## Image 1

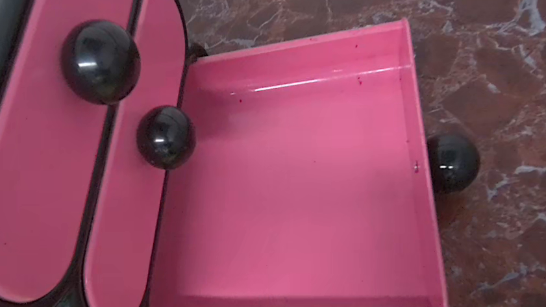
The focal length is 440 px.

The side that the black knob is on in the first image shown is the left.
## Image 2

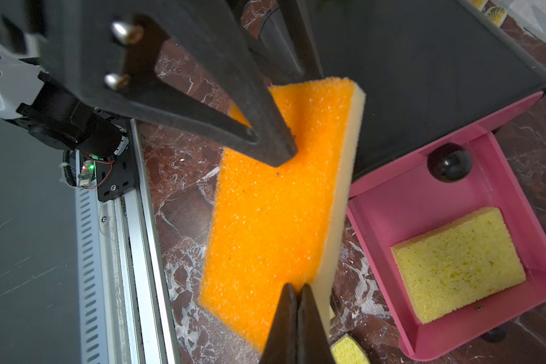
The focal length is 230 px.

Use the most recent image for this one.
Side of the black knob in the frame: right.
